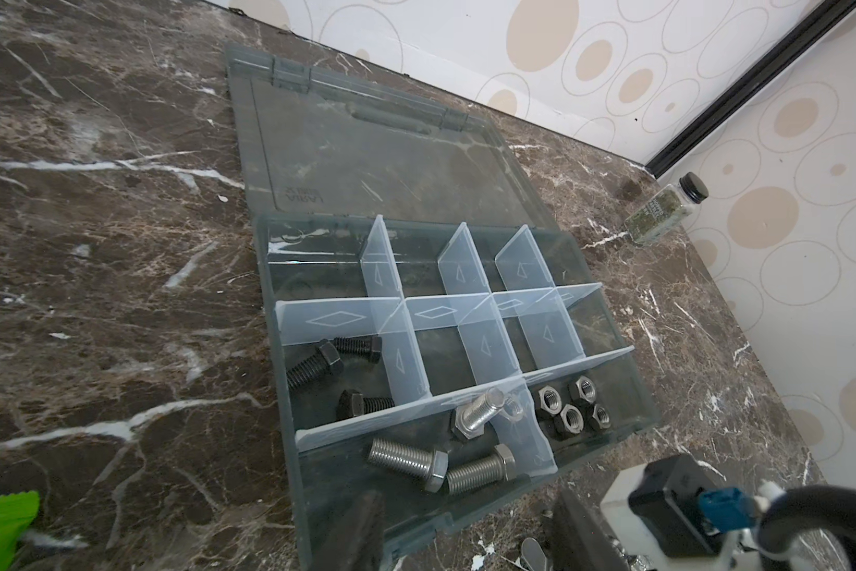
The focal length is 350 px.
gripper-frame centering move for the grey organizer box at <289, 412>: 3.4 in left / 1.3 in down
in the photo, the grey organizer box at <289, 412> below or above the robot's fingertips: above
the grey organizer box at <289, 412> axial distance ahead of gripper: 3.0 in
